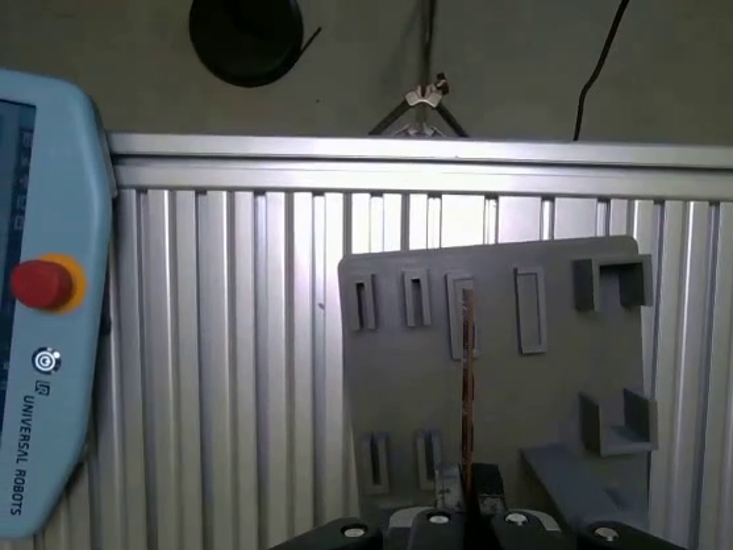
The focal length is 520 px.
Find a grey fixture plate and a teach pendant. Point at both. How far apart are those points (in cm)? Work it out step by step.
Grey fixture plate: pixel (553, 394), depth ≈ 36.2 cm
Teach pendant: pixel (41, 330), depth ≈ 32.0 cm
Difference across the image ≈ 33.1 cm
Depth difference = 36.2 − 32.0 = 4.2 cm
Distance = √(difference across the image² + depth difference²) = √(33.1² + 4.2²) = 33.4 cm
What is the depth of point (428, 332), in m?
0.354
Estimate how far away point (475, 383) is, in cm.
35.9
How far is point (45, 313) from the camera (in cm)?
31.9
